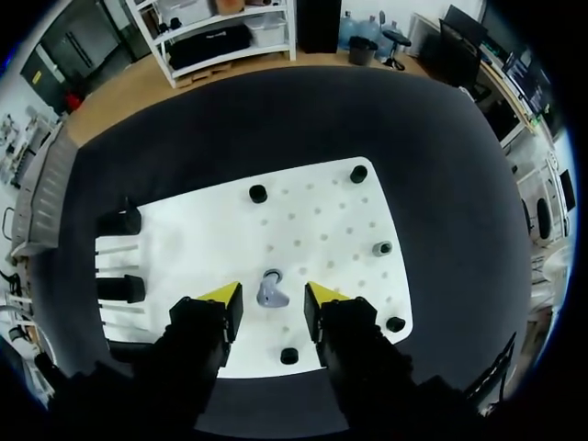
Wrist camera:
**Question:** When you look at this photo, can you tell me which of the two, the earbud at x=271, y=292 or the board at x=322, y=221, is positioned farther away from the camera that took it?
Options: the board | the earbud
**Answer:** the board

**Question:** For my depth test, please say which of pixel x=148, y=320 and pixel x=337, y=71 is the farther object.
Options: pixel x=337, y=71 | pixel x=148, y=320
**Answer:** pixel x=337, y=71

**Question:** Work out how far the earbud at x=271, y=292 is from the board at x=322, y=221.
Options: 66 millimeters | 40 millimeters | 111 millimeters
**Answer:** 66 millimeters

**Question:** Estimate the distance from the camera to pixel x=276, y=154.
Options: 167 millimeters | 81 millimeters | 345 millimeters
**Answer:** 167 millimeters

**Question:** depth from camera for pixel x=406, y=270
Options: 72 millimeters | 130 millimeters
**Answer:** 130 millimeters

**Question:** Depth reading at pixel x=322, y=96?
Options: 190 millimeters | 487 millimeters | 304 millimeters
**Answer:** 190 millimeters

